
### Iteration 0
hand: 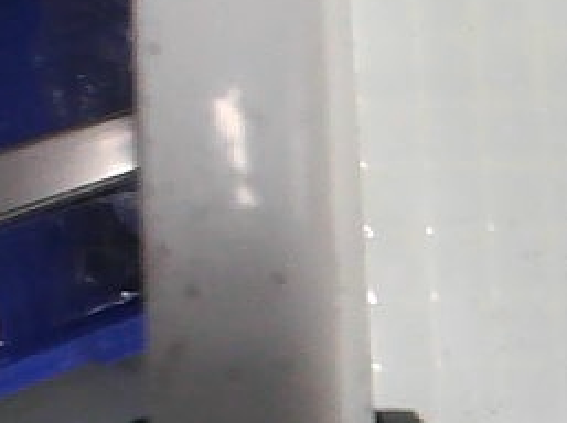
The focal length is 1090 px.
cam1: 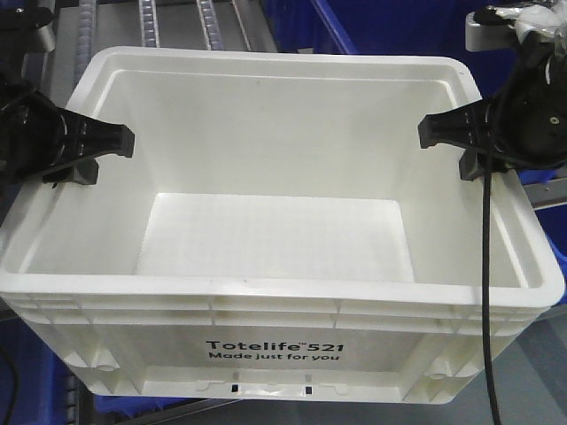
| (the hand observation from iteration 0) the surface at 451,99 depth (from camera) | 0.305 metres |

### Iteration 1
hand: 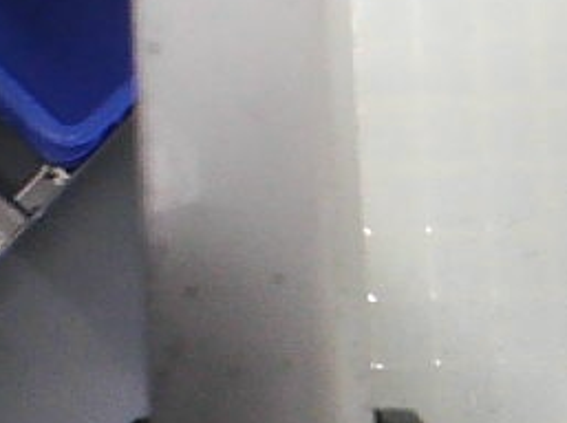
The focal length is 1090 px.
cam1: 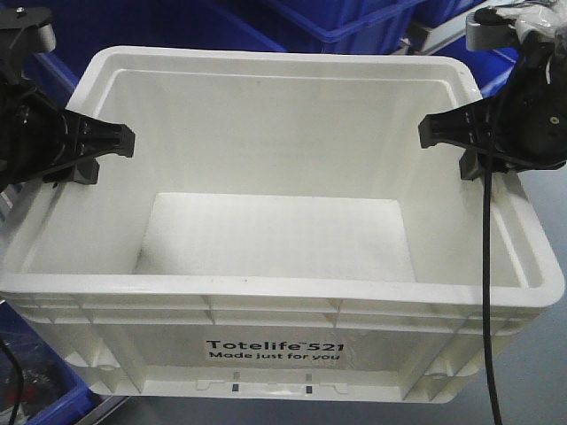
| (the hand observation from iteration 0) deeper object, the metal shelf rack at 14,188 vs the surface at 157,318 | the metal shelf rack at 14,188 |
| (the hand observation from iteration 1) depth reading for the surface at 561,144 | 0.288 metres |
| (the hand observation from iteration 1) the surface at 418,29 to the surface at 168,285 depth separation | 0.207 metres |
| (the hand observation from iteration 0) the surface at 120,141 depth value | 0.441 metres |
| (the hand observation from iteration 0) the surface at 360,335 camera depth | 0.088 metres |
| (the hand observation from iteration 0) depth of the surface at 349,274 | 0.086 metres |
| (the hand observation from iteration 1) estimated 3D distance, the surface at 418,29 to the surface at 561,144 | 0.049 metres |
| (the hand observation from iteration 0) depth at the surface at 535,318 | 0.304 metres |
